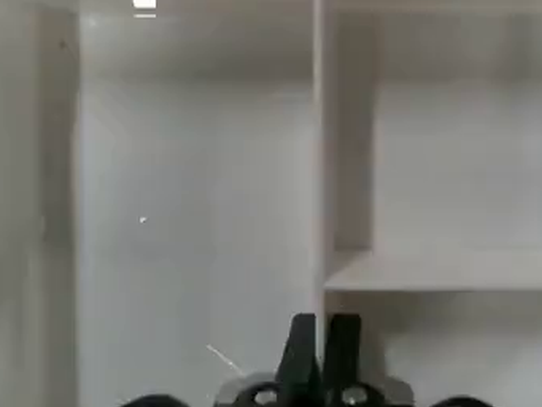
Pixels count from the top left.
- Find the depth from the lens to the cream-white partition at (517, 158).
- 161 millimeters.
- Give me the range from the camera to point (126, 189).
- 174 millimeters.
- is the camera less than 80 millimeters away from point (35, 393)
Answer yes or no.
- No.
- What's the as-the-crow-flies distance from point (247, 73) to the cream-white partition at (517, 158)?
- 77 millimeters.
